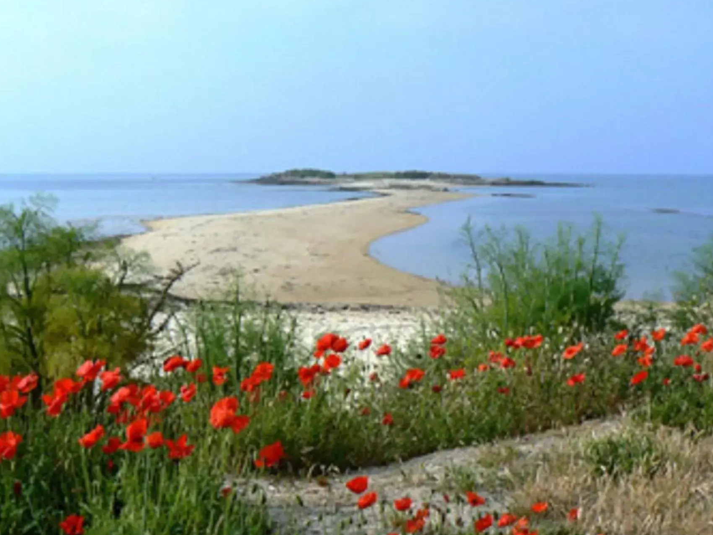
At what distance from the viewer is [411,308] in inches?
594

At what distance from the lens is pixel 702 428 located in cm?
500

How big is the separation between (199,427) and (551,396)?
7.61 feet

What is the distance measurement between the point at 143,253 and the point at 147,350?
67 centimetres

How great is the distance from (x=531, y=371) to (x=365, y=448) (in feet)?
4.80

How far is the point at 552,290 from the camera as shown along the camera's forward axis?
752cm

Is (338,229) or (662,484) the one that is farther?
(338,229)

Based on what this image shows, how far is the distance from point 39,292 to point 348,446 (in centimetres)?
242

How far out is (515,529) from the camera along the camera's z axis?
2.92 m

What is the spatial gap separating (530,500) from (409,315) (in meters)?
10.1

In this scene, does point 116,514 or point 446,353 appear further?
point 446,353

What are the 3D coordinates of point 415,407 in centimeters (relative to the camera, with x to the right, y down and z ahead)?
(35, 84, 537)

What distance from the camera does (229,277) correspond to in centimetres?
1828

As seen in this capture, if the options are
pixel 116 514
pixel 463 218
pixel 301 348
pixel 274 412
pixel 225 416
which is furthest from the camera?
pixel 463 218

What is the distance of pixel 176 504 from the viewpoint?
289 cm

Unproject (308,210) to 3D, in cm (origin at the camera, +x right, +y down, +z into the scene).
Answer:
(-212, -252, 3947)

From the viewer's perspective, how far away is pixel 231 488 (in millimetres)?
3119

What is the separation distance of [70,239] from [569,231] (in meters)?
4.33

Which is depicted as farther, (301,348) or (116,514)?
(301,348)

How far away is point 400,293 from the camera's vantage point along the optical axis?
56.7 feet

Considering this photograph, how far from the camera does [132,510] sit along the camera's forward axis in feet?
9.63

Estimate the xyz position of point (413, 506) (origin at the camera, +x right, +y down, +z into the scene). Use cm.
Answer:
(24, 101, 380)

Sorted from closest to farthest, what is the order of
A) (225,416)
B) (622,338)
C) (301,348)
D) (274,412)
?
(225,416), (274,412), (622,338), (301,348)
